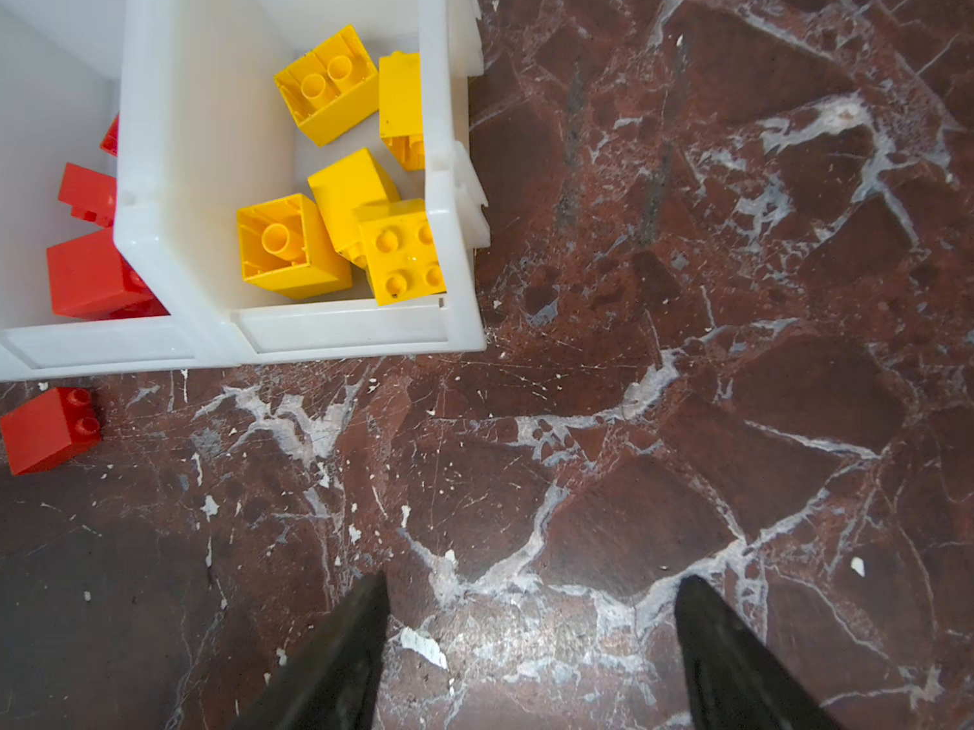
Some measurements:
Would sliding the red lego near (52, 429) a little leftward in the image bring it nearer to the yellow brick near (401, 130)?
No
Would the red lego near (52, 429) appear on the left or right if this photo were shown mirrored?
Right
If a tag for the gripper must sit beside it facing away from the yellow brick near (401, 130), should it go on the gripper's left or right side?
Right
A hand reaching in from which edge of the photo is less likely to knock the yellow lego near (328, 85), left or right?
Right
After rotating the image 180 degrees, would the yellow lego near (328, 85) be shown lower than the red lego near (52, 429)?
Yes
